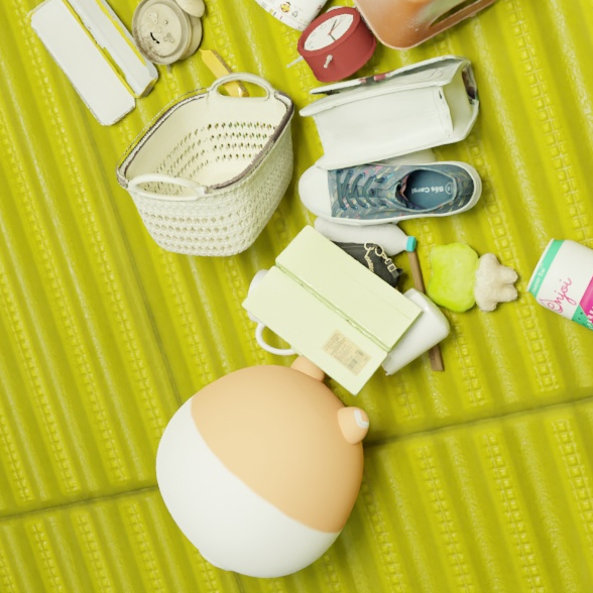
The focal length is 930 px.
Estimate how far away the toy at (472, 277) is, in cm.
118.7
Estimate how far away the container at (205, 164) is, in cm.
117.8
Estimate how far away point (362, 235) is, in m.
1.205
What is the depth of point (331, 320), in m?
1.124
